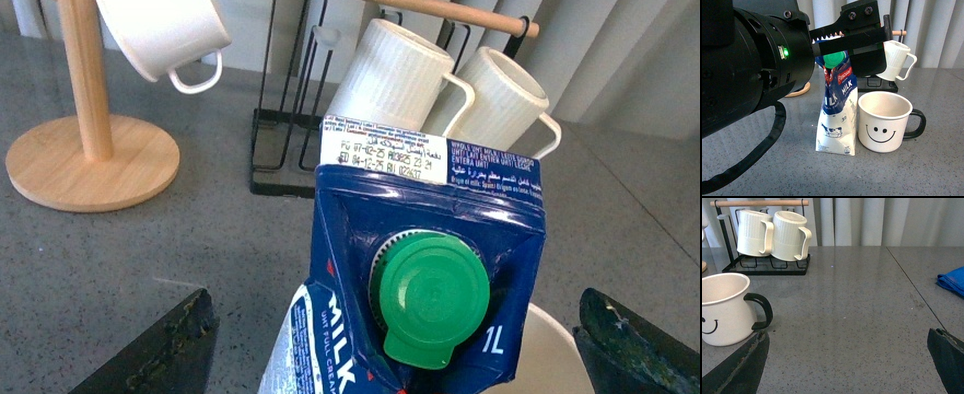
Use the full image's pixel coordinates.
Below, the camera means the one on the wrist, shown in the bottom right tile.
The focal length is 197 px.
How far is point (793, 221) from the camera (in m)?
0.431
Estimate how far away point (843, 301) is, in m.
0.409
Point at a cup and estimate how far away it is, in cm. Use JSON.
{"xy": [718, 310], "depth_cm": 26.4}
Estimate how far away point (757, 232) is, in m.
0.451
